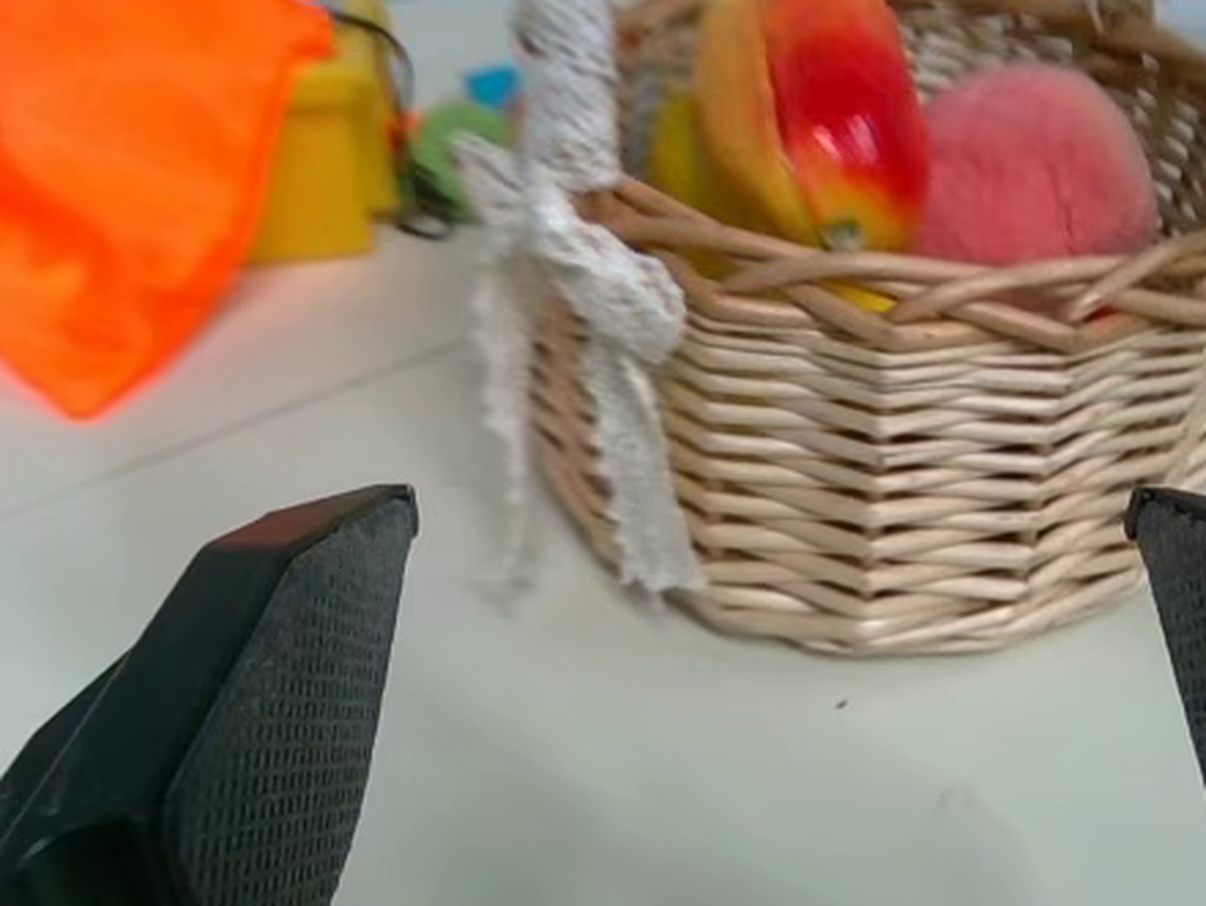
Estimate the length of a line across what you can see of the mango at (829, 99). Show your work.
Actual span ≈ 4.8 cm
Edge pixels: (698, 99), (920, 99)
Span in the image = 920 - 698 = 222 px
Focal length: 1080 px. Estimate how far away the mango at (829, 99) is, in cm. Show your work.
Depth = focal length × actual span / span in the image = 1080 × 4.8 / 222 = 23.4 cm
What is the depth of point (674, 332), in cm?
20.3
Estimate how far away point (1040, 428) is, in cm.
21.2
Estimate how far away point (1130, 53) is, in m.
0.307
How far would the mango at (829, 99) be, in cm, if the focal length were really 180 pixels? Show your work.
Depth = focal length × actual span / span in the image = 180 × 4.8 / 222 = 3.9 cm
